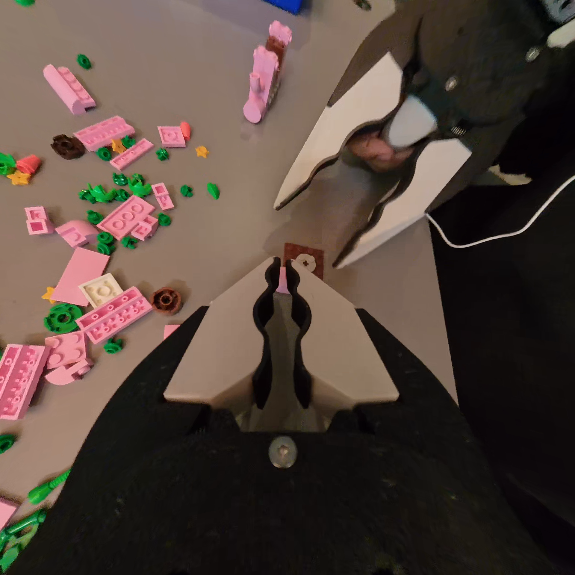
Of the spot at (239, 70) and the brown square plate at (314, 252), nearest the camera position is the brown square plate at (314, 252).
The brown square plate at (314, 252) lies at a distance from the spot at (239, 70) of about 19.6 cm.
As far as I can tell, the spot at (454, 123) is 14.0 cm from the camera.
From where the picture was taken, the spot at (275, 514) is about 4.2 cm away.
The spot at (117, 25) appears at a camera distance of 20.3 cm.
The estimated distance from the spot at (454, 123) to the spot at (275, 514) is 19.4 cm.
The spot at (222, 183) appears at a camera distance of 18.9 cm.
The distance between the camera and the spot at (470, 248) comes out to 22.2 cm.
